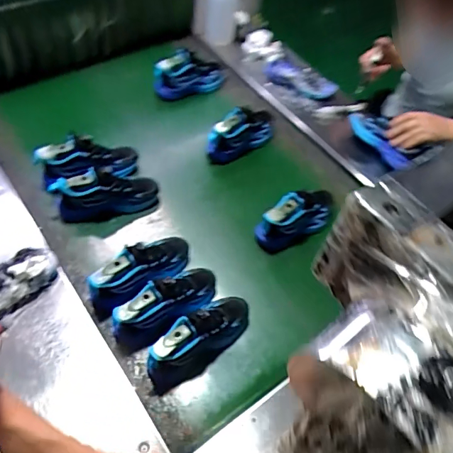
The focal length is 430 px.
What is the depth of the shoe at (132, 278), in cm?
95.1
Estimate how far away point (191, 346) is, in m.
0.832
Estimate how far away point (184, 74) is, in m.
1.428
